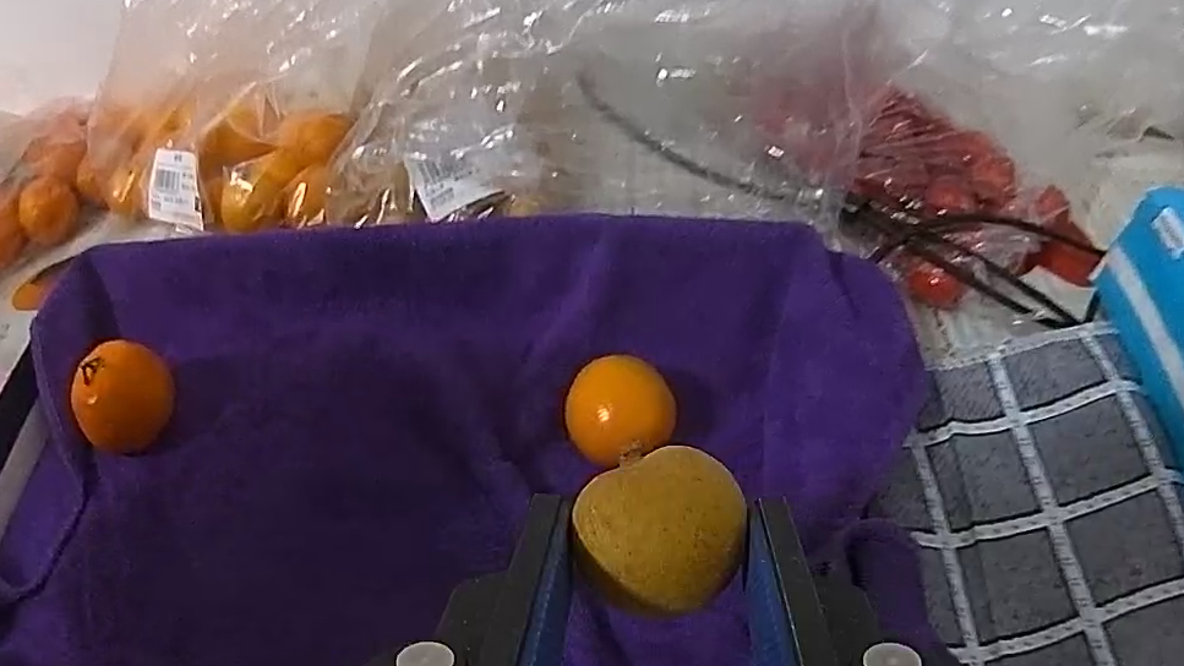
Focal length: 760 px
In terms of actual size, which is smaller: the yellow fruit at 660,524 or the glossy orange fruit at 124,386? Format: JSON
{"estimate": "yellow fruit"}
Seen from the camera, does the glossy orange fruit at 124,386 appear closer or farther than the yellow fruit at 660,524? Format: JSON
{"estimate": "farther"}
To bring the glossy orange fruit at 124,386 to the purple cloth at 361,442, should the robot move it toward the left or the right side of the image? Format: JSON
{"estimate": "right"}
To get the purple cloth at 361,442 over to the yellow fruit at 660,524, would it have to move closer to the camera or farther from the camera? Format: JSON
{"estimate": "closer"}
To get to the yellow fruit at 660,524 in this view, which way must the glossy orange fruit at 124,386 slide, left or right? Format: JSON
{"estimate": "right"}
